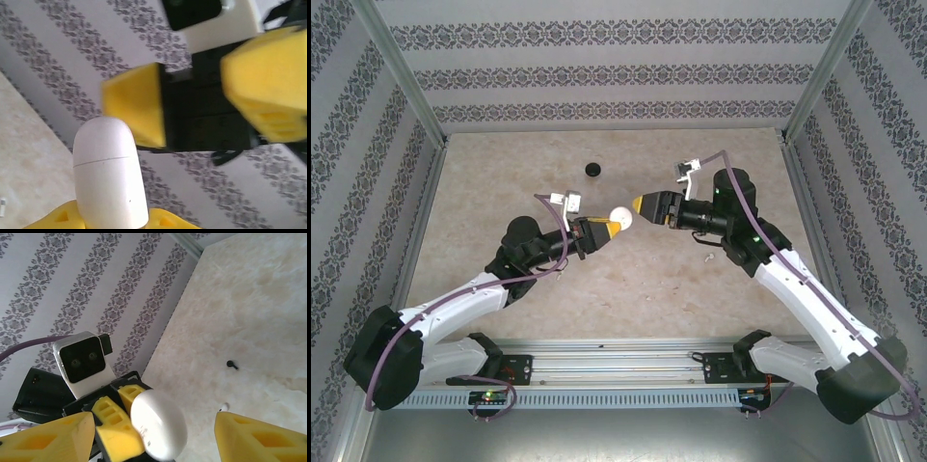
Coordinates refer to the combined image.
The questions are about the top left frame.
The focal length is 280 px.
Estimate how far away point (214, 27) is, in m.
0.180
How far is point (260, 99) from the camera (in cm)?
10.3
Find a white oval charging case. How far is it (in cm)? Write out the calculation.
Location: (109, 179)
Opposite edges: (76, 196), (144, 185)
Span in the image = sqrt((144 - 76)^2 + (196 - 185)^2) = 69 px
True span ≈ 2.0 cm
Depth = focal length * true span / span in the image = 280 * 2.0 / 69 = 8.1 cm
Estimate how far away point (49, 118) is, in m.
0.770
